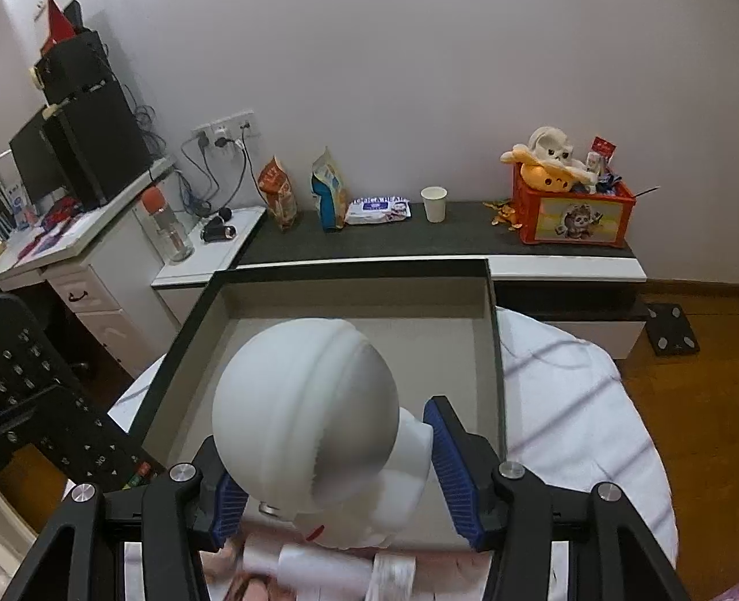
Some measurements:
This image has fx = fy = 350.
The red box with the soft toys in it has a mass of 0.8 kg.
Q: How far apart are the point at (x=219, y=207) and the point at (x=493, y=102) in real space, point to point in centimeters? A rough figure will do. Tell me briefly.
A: Around 101 cm, point to point.
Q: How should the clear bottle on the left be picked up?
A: Grip its body gently and keep it upright.
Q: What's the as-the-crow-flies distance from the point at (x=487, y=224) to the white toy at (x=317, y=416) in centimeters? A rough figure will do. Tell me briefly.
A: ~102 cm
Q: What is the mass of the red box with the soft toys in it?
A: 0.8 kg
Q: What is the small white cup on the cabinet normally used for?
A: Holding drinks.
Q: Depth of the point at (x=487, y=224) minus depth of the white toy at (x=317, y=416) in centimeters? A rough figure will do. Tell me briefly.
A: Around 92 cm, I think.
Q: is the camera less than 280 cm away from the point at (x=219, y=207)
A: Yep.
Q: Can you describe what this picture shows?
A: A black gripper holds a rounded white object over a large open box, with a low cabinet against the wall behind it holding packets, a cup and a red box of toys.
